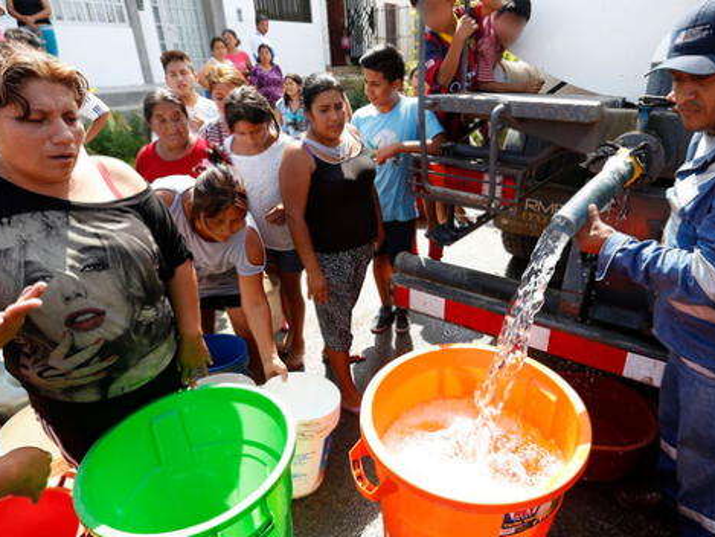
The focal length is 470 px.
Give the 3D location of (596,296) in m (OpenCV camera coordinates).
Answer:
(1.08, 0.13, 2.01)

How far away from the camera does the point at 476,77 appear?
9.42 ft

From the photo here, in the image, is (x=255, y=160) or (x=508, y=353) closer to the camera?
(x=508, y=353)

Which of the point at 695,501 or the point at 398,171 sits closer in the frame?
the point at 695,501

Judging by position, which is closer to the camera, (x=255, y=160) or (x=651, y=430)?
(x=651, y=430)

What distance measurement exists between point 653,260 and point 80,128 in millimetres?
1635

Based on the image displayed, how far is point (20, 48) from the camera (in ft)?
3.99

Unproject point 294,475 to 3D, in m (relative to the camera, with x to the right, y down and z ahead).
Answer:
(-0.26, 0.88, 2.03)

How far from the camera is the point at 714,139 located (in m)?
1.34

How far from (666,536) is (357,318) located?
228 centimetres

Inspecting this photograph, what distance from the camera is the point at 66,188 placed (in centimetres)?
131

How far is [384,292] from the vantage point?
10.9 feet

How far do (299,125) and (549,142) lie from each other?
15.7 feet

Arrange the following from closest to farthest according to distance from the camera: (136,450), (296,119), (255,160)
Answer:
1. (136,450)
2. (255,160)
3. (296,119)

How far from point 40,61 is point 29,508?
4.81ft

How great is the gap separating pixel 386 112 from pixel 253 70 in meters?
5.15

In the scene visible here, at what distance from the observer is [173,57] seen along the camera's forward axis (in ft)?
13.8

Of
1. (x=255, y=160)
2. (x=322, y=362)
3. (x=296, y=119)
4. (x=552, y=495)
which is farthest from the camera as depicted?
(x=296, y=119)

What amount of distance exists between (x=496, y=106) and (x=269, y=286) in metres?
1.82

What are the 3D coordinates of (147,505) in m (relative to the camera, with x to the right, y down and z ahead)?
(-0.62, 0.70, 1.46)

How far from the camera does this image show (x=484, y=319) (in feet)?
6.71

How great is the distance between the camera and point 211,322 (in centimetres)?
290

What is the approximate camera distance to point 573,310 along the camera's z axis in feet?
6.14
